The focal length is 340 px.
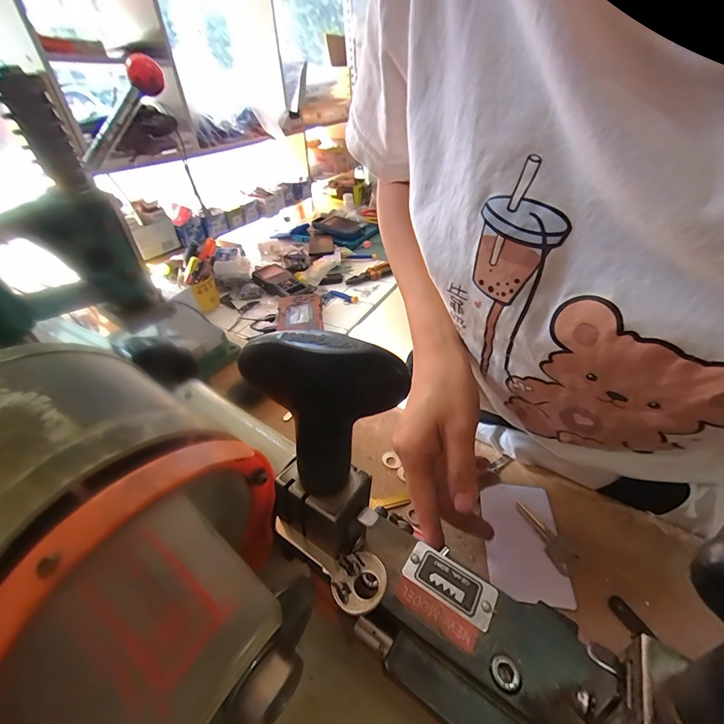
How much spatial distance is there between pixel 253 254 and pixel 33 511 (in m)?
1.138

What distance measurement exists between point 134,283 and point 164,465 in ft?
0.956

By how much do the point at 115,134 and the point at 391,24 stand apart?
325 millimetres

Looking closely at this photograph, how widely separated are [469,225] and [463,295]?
0.040m

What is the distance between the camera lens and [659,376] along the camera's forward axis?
0.149 m

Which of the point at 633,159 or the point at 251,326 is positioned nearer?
the point at 633,159

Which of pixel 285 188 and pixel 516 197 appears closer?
pixel 516 197

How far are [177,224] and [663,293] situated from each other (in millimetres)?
961

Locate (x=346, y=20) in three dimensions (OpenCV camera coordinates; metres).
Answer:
(-0.055, -1.233, 1.234)

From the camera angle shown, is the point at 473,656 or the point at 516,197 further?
the point at 516,197

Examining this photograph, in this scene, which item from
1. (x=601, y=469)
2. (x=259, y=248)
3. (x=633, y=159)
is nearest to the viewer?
(x=633, y=159)

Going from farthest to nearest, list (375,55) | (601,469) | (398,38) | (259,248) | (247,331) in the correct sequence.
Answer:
(259,248) → (247,331) → (601,469) → (375,55) → (398,38)

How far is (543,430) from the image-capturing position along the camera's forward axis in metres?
0.244

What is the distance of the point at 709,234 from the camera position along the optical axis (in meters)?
0.114

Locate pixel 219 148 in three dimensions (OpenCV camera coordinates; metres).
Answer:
(-0.357, -0.536, 0.860)

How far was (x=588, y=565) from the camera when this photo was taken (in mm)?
242

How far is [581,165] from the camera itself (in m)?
0.140

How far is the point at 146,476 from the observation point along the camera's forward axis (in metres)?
0.107

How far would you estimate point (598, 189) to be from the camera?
5.43 inches

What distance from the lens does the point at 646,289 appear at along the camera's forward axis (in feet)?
0.467

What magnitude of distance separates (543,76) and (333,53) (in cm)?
153.2

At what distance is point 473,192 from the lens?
175mm

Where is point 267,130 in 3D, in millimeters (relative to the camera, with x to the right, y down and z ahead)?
(-271, -665, 981)
